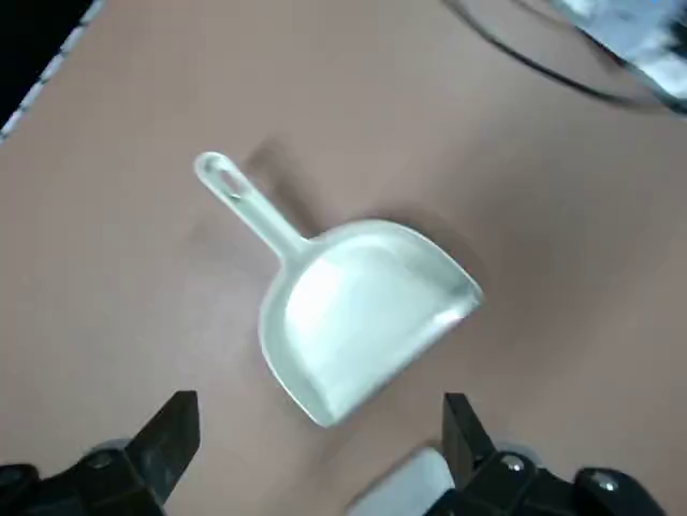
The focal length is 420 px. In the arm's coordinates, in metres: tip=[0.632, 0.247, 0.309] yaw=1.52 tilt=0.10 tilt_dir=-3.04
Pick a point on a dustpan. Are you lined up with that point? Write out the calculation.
Dustpan: at (355, 313)
Going straight down, the gripper lands at: (347, 301)
Error right in the image ≈ 0.010 m
Error up in the image ≈ -0.014 m
Image right, in the arm's axes = (cos(yaw), sin(yaw)) = (cos(1.52), sin(1.52)) = (0.051, 0.999)
Image up, in the arm's axes = (-sin(yaw), cos(yaw)) = (-0.999, 0.051)
Move = error right × image right + error up × image up = 0.010 × (0.051, 0.999) + (-0.014) × (-0.999, 0.051) = (0.014, 0.009) m
Goal = tip + move = (0.632, 0.247) + (0.014, 0.009) = (0.646, 0.256) m
Distance to move = √(0.014² + 0.009²) = 0.017 m
Lined up (within 0.02 m)? 0.017 < 0.02, so yes
